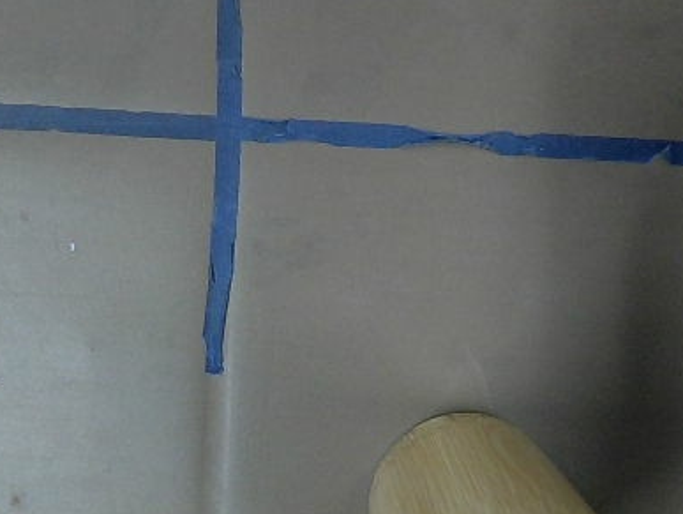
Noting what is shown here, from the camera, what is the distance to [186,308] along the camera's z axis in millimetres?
338

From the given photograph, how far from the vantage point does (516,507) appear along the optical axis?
0.250m

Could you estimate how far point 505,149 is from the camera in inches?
13.13

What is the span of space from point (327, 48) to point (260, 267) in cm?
9.2

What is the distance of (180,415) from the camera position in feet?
1.124

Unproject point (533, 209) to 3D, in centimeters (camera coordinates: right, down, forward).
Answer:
(7.9, -2.0, 33.6)

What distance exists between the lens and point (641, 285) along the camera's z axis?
1.114 ft

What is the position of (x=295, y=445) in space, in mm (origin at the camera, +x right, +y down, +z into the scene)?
(-20, 80, 344)

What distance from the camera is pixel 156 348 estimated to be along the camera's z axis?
0.340m

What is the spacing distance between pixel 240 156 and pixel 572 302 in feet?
0.493

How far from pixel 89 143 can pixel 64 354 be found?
0.087m

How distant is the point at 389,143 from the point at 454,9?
0.059 meters

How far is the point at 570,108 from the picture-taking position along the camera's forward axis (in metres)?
0.332

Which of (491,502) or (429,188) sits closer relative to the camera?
(491,502)

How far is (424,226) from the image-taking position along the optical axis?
336mm

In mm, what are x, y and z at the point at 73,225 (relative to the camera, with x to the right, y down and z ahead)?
(-109, -13, 335)

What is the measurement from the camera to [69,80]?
0.329 m

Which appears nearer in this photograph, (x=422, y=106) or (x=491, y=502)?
(x=491, y=502)

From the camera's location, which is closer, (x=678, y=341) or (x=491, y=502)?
(x=491, y=502)

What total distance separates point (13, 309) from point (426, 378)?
174mm
